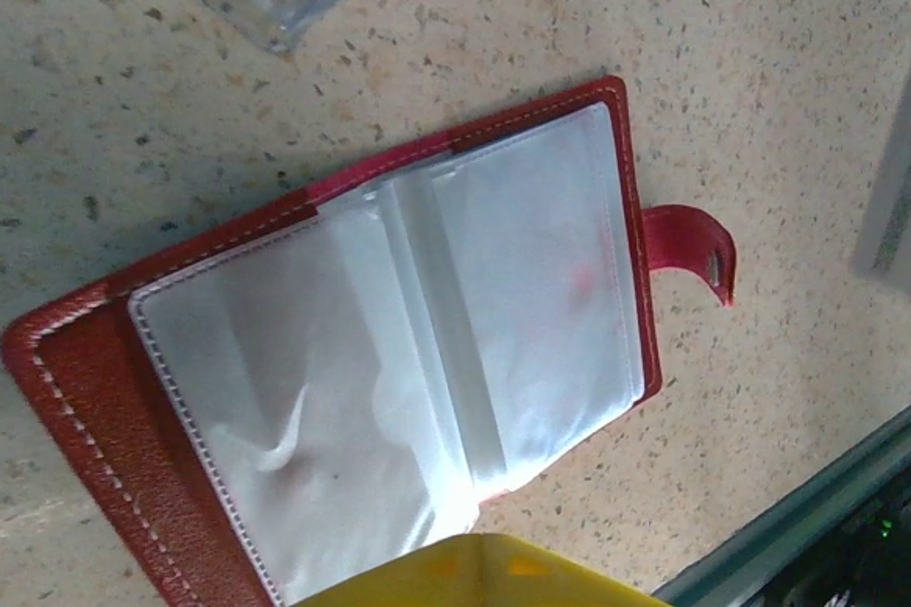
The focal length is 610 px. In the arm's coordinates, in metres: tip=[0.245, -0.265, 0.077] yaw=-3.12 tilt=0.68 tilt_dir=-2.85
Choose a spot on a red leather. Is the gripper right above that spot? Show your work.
Red leather: at (75, 356)
Where the gripper would land: (331, 439)
Offset right in the picture ≈ -0.044 m
Offset up in the picture ≈ 0.030 m
Picture right, in the arm's axes = (cos(yaw), sin(yaw)) = (cos(-3.12), sin(-3.12)) = (-1.000, -0.022)
Picture up, in the arm's axes = (-sin(yaw), cos(yaw)) = (0.022, -1.000)
Move = offset right * picture right + offset up * picture up = -0.044 * (-1.000, -0.022) + 0.030 * (0.022, -1.000) = (0.045, -0.029) m
Goal = tip + move = (0.245, -0.265) + (0.045, -0.029) = (0.290, -0.294) m
Length of the move = sqrt(0.045^2 + (-0.029)^2) = 0.054 m
Lined up (within 0.02 m)? 0.054 >= 0.02, so no
